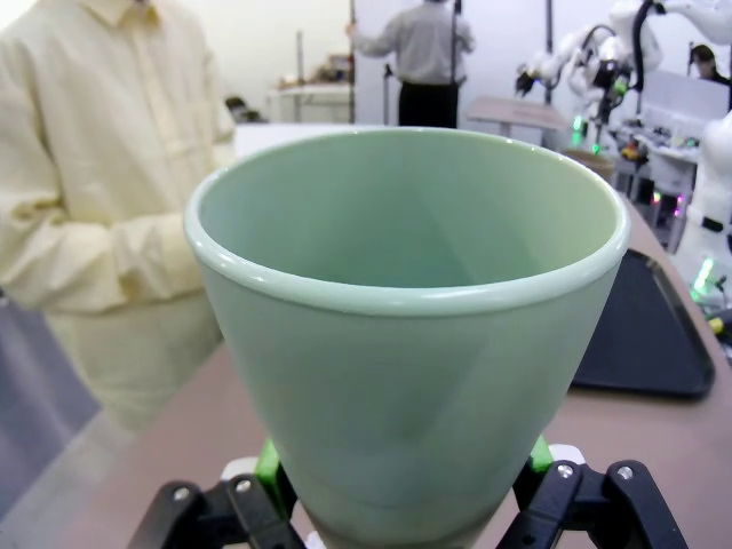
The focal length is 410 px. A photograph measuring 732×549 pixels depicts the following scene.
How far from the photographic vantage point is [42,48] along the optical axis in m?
0.338

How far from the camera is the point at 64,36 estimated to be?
359 millimetres

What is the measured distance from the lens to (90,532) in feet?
0.756

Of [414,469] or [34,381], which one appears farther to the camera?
[34,381]

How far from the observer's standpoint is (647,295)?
19.44 inches

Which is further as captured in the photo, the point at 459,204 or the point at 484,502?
the point at 459,204

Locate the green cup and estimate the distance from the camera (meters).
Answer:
[406,320], 0.049 meters

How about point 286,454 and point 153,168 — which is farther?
point 153,168

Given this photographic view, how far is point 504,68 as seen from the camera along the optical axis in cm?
329.4

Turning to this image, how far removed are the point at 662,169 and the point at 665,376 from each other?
2182 mm

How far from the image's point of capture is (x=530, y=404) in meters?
0.065

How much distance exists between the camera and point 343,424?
0.063 meters

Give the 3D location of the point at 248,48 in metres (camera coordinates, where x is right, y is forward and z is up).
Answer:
(-1.349, 4.196, 2.704)

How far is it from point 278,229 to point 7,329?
286.3 cm

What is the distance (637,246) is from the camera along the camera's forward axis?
63.1 centimetres

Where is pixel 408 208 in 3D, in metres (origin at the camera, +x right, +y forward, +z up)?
(0.013, 0.117, 0.021)

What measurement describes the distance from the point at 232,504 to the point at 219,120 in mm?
737

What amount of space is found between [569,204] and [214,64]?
30.45 inches
